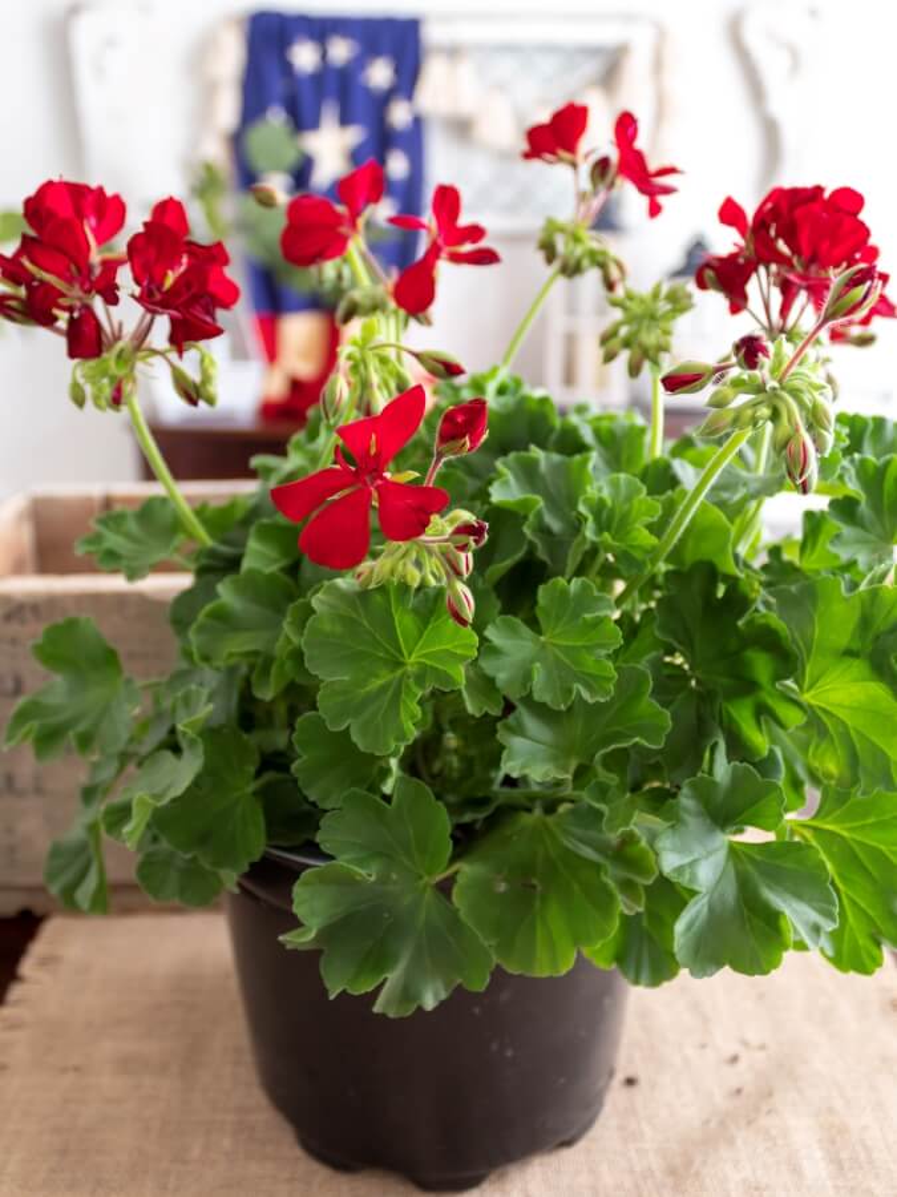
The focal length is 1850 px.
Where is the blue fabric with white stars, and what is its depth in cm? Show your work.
Pixel: (347, 95)
Opposite edges: (320, 307), (334, 17)
Size in the image = sqrt((334 - 320)^2 + (307 - 17)^2) = 290 px
True size ≈ 42.6 cm
Distance = focal length * true size / size in the image = 1850 * 42.6 / 290 = 271.8 cm
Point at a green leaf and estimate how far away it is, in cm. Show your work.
Pixel: (387, 903)
Opposite edges: (363, 794), (411, 1012)
Size in the image = sqrt((411 - 363)^2 + (1012 - 794)^2) = 223 px
True size ≈ 8.8 cm
Distance = focal length * true size / size in the image = 1850 * 8.8 / 223 = 73.0 cm
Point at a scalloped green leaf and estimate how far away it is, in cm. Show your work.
Pixel: (742, 878)
Opposite edges: (710, 777), (771, 971)
Size in the image = sqrt((771 - 710)^2 + (971 - 777)^2) = 203 px
True size ≈ 7.8 cm
Distance = focal length * true size / size in the image = 1850 * 7.8 / 203 = 71.1 cm
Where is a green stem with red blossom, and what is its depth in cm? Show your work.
Pixel: (686, 511)
Opposite edges: (621, 607), (743, 428)
Size in the image = sqrt((743 - 621)^2 + (607 - 428)^2) = 217 px
True size ≈ 8.6 cm
Distance = focal length * true size / size in the image = 1850 * 8.6 / 217 = 73.3 cm
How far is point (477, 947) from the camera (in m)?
0.729
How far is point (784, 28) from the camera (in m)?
2.742
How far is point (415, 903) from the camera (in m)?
0.736
